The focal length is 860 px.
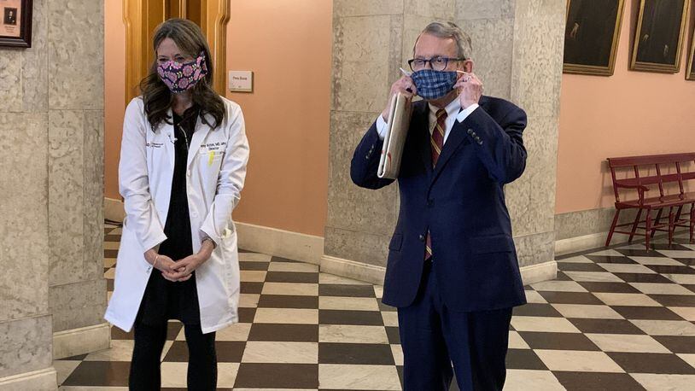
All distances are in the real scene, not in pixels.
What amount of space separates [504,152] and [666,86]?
8284 millimetres

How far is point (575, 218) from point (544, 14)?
275cm

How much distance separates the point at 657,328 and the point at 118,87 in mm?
6457

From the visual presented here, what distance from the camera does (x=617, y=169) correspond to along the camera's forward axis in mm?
9539

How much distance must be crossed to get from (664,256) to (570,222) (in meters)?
0.99

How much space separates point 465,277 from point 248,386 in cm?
209

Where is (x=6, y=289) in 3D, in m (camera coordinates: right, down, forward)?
(-1.59, 0.44, 4.04)

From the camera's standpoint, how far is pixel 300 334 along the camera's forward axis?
556 centimetres

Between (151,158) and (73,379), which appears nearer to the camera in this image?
(151,158)

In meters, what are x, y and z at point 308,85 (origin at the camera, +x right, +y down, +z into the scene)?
(-0.35, -1.00, 7.84)

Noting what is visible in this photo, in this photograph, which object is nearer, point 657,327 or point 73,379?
point 73,379

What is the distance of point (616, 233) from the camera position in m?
9.59

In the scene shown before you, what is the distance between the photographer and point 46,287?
163 inches

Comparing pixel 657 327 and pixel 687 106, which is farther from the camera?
pixel 687 106

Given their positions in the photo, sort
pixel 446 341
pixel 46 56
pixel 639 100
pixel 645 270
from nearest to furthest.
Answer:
pixel 446 341
pixel 46 56
pixel 645 270
pixel 639 100

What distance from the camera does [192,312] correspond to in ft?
10.8

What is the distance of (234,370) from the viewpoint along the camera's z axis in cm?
480

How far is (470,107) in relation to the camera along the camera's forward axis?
9.04ft

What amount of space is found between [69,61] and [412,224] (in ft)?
8.53

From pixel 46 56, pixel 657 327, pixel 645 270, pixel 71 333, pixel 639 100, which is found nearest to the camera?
pixel 46 56

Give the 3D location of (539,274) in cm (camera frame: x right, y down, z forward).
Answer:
(164, 68, 740)

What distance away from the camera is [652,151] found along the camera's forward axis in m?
10.2

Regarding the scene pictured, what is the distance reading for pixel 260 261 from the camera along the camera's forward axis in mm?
7906
